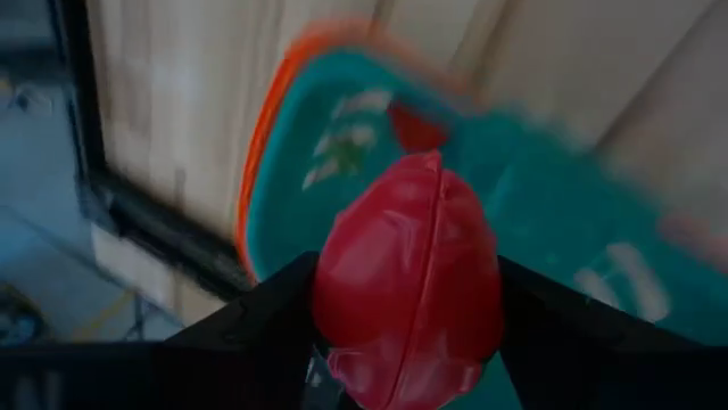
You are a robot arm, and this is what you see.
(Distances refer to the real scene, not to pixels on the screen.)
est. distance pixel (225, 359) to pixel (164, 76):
12.4 in
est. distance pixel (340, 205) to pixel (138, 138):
8.8 in
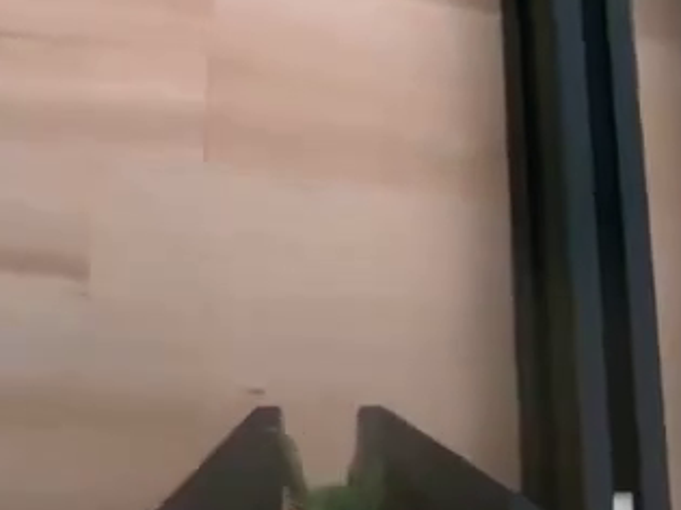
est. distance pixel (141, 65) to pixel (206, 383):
2.7 in
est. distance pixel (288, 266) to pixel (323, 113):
1.5 in
